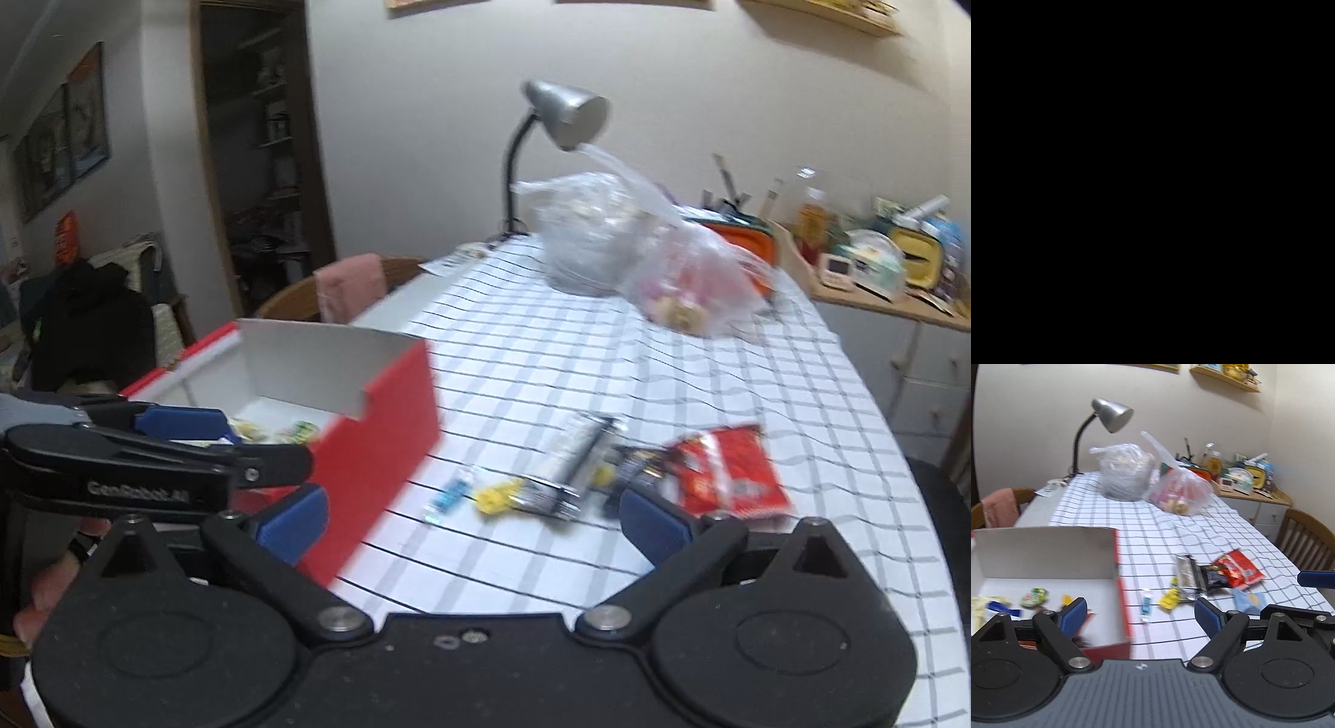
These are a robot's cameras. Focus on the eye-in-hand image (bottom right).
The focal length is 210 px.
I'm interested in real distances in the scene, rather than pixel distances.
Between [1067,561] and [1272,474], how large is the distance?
4.331 ft

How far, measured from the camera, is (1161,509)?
2.331 ft

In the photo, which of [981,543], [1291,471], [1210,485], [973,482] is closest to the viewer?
[981,543]

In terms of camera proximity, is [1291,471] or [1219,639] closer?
[1219,639]

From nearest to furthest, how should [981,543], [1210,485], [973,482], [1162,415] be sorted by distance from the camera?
[981,543] → [1210,485] → [1162,415] → [973,482]

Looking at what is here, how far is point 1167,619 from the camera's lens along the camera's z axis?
0.325 metres

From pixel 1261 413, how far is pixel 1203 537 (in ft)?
3.769

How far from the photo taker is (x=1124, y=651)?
0.171 meters

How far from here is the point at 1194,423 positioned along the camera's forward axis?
1.025 metres

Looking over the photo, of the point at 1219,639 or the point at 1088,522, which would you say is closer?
the point at 1219,639

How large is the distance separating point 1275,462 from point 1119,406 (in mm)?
1079

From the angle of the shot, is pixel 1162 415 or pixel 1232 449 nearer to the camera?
pixel 1162 415

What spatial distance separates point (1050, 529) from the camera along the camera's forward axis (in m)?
0.314

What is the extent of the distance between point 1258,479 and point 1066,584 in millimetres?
1215

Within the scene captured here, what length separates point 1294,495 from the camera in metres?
1.058

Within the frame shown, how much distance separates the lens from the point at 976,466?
2.623 feet

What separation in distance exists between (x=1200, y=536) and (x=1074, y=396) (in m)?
0.914

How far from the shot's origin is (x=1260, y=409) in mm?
1043

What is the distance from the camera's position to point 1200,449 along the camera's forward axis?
1.109 meters

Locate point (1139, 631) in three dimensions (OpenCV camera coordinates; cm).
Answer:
(-1.9, 12.8, 29.6)

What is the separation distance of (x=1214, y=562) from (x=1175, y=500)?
11.93 inches

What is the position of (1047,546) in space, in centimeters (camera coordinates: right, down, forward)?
(-17.9, 0.0, 32.5)

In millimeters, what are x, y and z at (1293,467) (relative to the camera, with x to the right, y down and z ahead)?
(883, -495, 1030)
